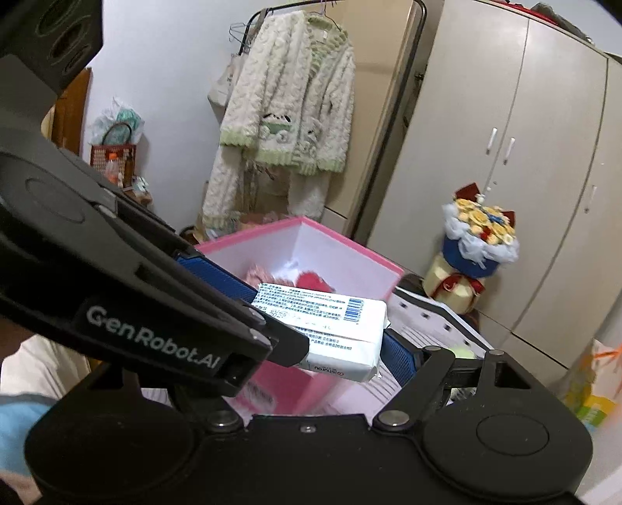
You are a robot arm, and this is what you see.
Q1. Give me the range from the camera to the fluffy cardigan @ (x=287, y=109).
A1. 94.4 centimeters

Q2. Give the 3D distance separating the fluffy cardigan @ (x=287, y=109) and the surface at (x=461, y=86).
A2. 66.0 centimeters

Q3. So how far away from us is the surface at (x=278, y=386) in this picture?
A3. 24.2 centimeters

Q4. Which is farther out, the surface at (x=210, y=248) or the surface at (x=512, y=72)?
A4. the surface at (x=512, y=72)

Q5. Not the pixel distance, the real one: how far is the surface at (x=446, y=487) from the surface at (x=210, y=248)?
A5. 35.5 centimeters

